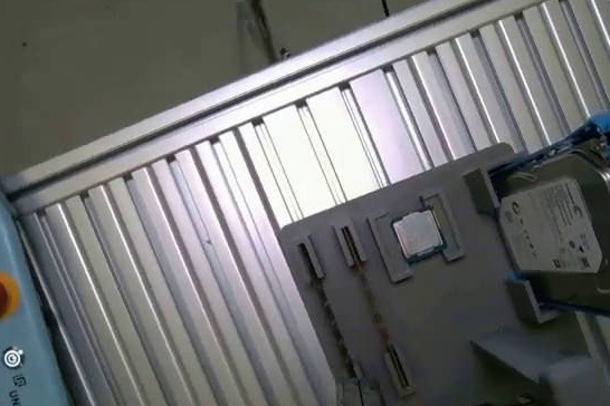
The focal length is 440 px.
How wide must the gripper open to fit around the small square silver processor chip at (417, 230) (millimetres)? Answer in a sentence. Answer: For the small square silver processor chip at (417, 230), the width is 32 millimetres.
Checking: how far is the small square silver processor chip at (417, 230) from my camera right now (millimetres)? Answer in a sentence. Answer: The camera depth at the small square silver processor chip at (417, 230) is 352 millimetres.
